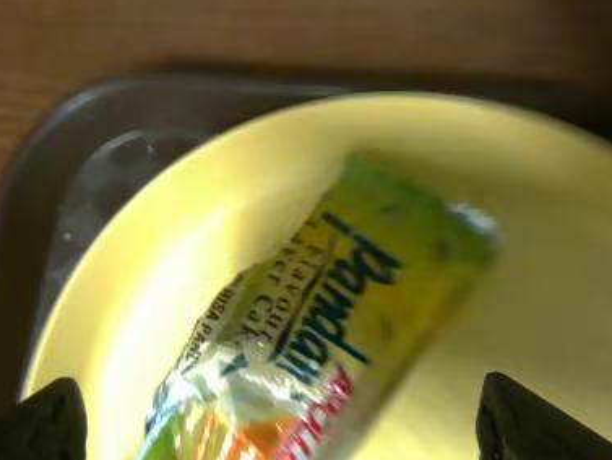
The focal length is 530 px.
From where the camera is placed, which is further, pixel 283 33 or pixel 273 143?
pixel 283 33

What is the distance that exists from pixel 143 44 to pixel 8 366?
0.116 m

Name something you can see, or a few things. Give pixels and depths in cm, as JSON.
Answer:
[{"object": "brown tray", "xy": [25, 202], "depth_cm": 17.0}, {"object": "green-and-yellow snack wrapper", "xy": [317, 322], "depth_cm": 13.3}, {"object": "yellow plate", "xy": [568, 267], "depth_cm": 12.9}]

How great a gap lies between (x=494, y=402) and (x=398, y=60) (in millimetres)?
103

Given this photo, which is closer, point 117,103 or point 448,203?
point 448,203

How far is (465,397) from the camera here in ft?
0.427

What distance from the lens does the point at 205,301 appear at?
0.142 m

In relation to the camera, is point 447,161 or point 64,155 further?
point 64,155

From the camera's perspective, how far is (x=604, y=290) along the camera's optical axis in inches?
4.95

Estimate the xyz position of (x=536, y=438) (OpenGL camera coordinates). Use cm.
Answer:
(3.2, -2.9, -7.4)

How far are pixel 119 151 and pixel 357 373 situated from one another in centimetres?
10.2

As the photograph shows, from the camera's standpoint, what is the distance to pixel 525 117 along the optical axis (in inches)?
4.80

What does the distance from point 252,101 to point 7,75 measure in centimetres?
10.0

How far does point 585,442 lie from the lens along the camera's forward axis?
6.9 cm

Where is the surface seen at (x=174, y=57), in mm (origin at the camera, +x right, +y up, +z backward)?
(-44, 57, -172)

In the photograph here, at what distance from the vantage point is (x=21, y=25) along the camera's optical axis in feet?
0.621

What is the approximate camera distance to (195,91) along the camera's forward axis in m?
0.161

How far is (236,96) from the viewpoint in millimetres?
159
